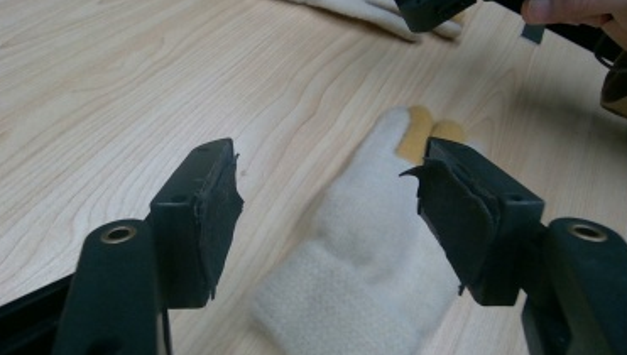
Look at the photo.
camera depth of the glove at (369, 257): 7.5 inches
the surface at (281, 271) camera depth: 7.4 inches
farther from camera (the surface at (411, 291) vs the surface at (190, 103)): The surface at (190, 103)
the surface at (347, 88) to the surface at (276, 169) depth separation: 2.0 inches
